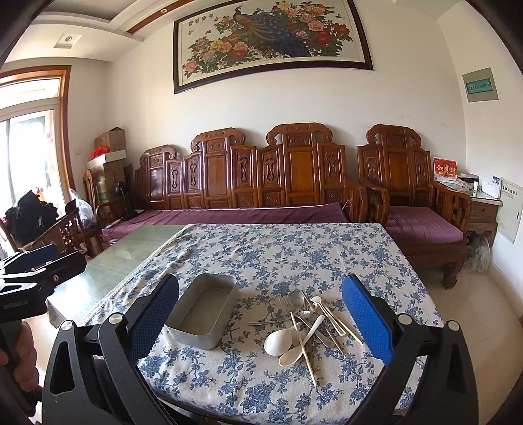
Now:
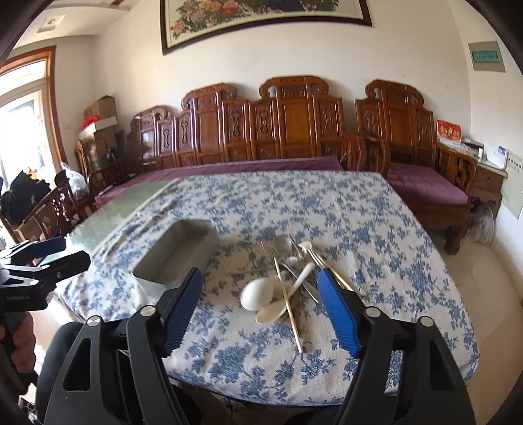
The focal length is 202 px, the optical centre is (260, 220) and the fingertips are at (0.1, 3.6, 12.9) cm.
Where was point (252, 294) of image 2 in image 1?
[274, 342]
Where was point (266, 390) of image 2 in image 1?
[290, 415]
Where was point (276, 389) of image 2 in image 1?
[297, 414]
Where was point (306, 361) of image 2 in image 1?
[320, 392]
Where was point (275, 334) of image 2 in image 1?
[294, 373]
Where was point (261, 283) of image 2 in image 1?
[281, 333]
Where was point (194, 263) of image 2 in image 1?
[222, 316]
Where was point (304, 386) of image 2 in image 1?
[319, 411]
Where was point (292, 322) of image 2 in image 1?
[307, 363]
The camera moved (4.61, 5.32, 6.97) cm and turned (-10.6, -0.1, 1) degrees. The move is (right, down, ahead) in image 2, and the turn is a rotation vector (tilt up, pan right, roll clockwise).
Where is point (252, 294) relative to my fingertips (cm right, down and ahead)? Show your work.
Same point in image 1: (274, 342)
Lens distortion: too large to triangulate
Depth ≈ 30.8 cm
Right of the camera ≈ -1.2 cm
Down from the camera ≈ 11.8 cm
Offset = (right, down, depth) − fingertips = (-1.2, 11.8, 30.8) − (0.1, 3.6, 12.9) = (-1.3, 8.2, 17.9) cm
If I closed now, would that point be between the fingertips? no
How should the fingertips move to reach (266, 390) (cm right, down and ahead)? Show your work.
Same point in image 1: (290, 415)
Lens distortion: too large to triangulate
Depth ≈ 19.2 cm
Right of the camera ≈ 0.8 cm
Down from the camera ≈ 21.9 cm
Offset = (right, down, depth) − fingertips = (0.8, 21.9, 19.2) − (0.1, 3.6, 12.9) = (0.7, 18.3, 6.3) cm
If I closed now, would that point be between the fingertips? no
